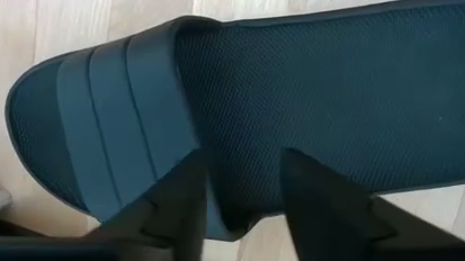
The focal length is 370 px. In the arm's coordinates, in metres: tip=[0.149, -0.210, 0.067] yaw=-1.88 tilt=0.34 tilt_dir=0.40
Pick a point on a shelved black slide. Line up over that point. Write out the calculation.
Shelved black slide: at (402, 87)
Going straight down, the gripper lands at: (247, 140)
Error right in the picture ≈ 0.057 m
Error up in the picture ≈ 0.021 m
Picture right, in the arm's axes = (cos(yaw), sin(yaw)) = (cos(-1.88), sin(-1.88)) = (-0.304, -0.953)
Picture up, in the arm's axes = (-sin(yaw), cos(yaw)) = (0.953, -0.304)
Move = error right × picture right + error up × picture up = 0.057 × (-0.304, -0.953) + 0.021 × (0.953, -0.304) = (0.003, -0.061) m
New position = tip + move = (0.149, -0.210) + (0.003, -0.061) = (0.152, -0.271) m
Distance to move = √(0.003² + (-0.061)²) = 0.061 m
Lined up before moving (within 0.02 m)? 0.061 ≥ 0.02, so no
